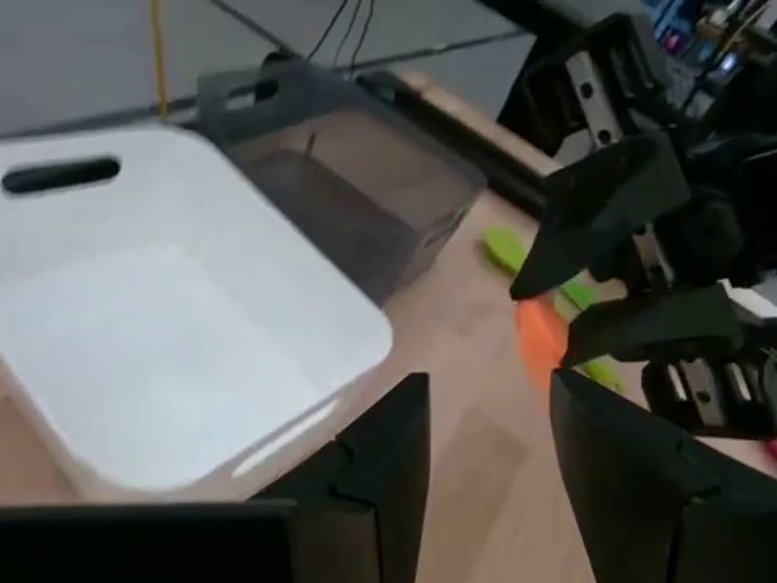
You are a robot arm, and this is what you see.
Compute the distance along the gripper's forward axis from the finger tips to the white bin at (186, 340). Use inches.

6.9 inches.

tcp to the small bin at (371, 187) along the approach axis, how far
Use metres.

0.387 metres.

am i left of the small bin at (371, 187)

No.

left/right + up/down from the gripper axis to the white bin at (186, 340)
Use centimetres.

Left: 15.5 centimetres, down: 7.1 centimetres.

